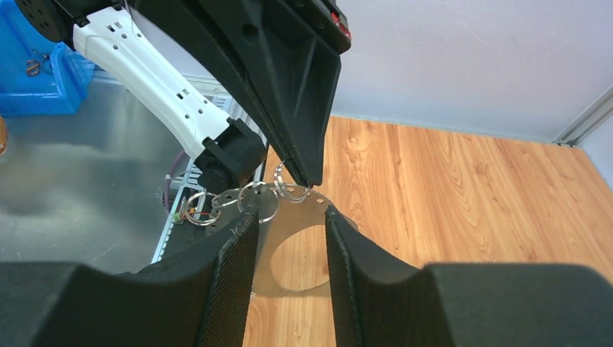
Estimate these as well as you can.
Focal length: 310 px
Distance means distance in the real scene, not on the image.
| Euclidean distance pixel (253, 90) to pixel (506, 95) | 0.718m |
| Euclidean distance pixel (439, 14) to pixel (384, 223) | 0.390m |
| Euclidean distance pixel (423, 220) to pixel (131, 62) | 0.490m |
| pixel (384, 223) distance from viewpoint | 0.520m |
| distance camera to pixel (198, 333) | 0.064m |
| lens-to-pixel (253, 90) distance | 0.155m |
| pixel (506, 95) depth (from camera) | 0.680m |
